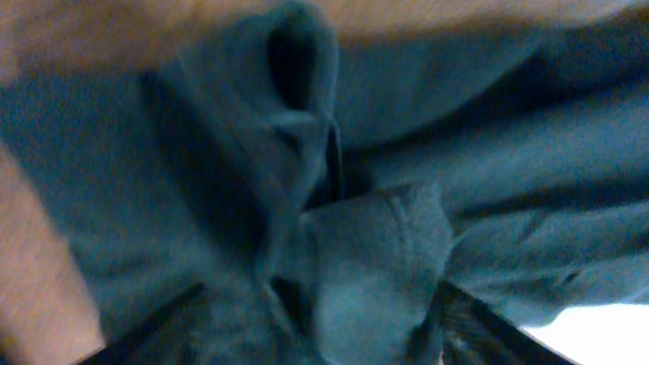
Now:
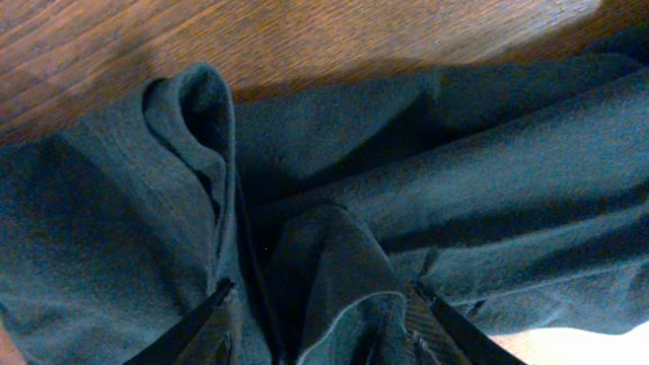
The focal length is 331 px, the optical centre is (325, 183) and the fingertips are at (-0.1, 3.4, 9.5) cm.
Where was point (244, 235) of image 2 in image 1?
[337, 183]
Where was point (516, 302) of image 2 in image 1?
[615, 273]
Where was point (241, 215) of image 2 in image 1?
[336, 166]
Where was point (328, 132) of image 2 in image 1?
[443, 81]
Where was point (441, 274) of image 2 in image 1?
[543, 240]
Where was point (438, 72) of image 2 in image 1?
[553, 32]
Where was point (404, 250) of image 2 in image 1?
[508, 212]
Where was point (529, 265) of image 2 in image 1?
[636, 236]
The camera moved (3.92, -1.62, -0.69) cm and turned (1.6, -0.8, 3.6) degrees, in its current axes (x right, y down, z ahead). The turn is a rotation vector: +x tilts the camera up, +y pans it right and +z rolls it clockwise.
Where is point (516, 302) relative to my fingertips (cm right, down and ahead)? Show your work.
Same point in image 1: (615, 273)
Lens distortion: small
Corrected for the turn = (615, 273) rotated by (-1.6, 0.8, -3.6) degrees = (631, 265)
Disparity in x = 631 − 516 = 115 px
Pixels from centre = 631 − 325 = 306 px
Depth = (focal length × move right − pixels from centre × move ahead) / disparity = (331 × 3.92 − 306 × (-0.69)) / 115 = (1297.52 − (-211.14)) / 115 = 1508.66 / 115 = 13.1 cm
Right of the camera ≈ 7.7 cm
Down from the camera ≈ 4.8 cm
Offset = (right, down, depth) − fingertips = (7.7, 4.8, 13.1) − (-0.1, 3.4, 9.5) = (7.8, 1.4, 3.6) cm
Would the fingertips close on that exact spot? no
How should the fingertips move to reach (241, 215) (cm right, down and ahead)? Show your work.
Same point in image 1: (336, 166)
Lens distortion: small
Corrected for the turn = (336, 166) rotated by (-1.6, 0.8, -3.6) degrees = (340, 174)
Disparity in x = 340 − 241 = 99 px
Pixels from centre = 340 − 325 = 15 px
Depth = (focal length × move right − pixels from centre × move ahead) / disparity = (331 × 3.92 − 15 × (-0.69)) / 99 = (1297.52 − (-10.35)) / 99 = 1307.87 / 99 = 13.2 cm
Right of the camera = (x − centre x) × depth / focal length = (241 − 325) × 13.2 / 331 = -3.3 cm
Down from the camera = (y − centre y) × depth / focal length = (215 − 183) × 13.2 / 331 = 1.3 cm
Offset = (right, down, depth) − fingertips = (-3.3, 1.3, 13.2) − (-0.1, 3.4, 9.5) = (-3.2, -2.1, 3.7) cm
Would the fingertips close on that exact spot? no
